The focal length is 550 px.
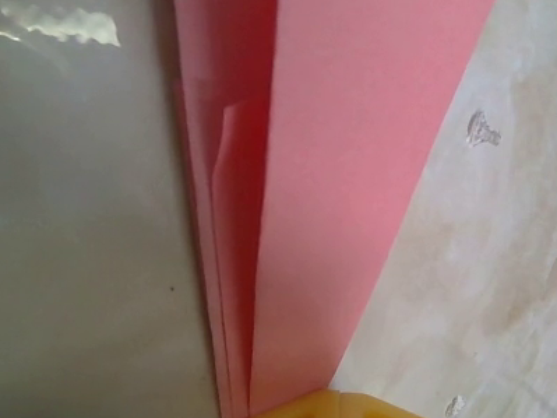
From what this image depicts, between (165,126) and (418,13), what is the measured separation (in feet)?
0.13

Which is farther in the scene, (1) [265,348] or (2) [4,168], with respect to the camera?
(1) [265,348]

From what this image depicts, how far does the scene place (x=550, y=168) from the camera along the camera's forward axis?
0.429 feet

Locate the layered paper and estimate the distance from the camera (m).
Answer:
(358, 88), 0.071 m

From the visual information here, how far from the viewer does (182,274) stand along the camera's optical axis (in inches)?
2.60

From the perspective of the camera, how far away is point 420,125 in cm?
8.3

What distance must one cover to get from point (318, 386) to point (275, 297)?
2.4cm

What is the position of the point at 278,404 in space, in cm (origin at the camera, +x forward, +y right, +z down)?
(8.3, 0.0, 3.0)

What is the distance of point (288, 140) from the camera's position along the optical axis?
65mm

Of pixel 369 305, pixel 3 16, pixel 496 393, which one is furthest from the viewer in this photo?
pixel 496 393

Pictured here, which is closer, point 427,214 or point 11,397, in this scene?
point 11,397

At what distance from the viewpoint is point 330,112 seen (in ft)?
0.23

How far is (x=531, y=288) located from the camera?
5.74 inches

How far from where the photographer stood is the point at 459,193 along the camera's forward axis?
0.342ft

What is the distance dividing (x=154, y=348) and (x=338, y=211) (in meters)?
0.03

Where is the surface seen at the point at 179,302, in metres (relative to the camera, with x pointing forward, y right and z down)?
(0.067, -0.012, 0.011)

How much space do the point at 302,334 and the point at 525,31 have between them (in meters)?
0.07

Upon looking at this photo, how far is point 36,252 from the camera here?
0.177ft
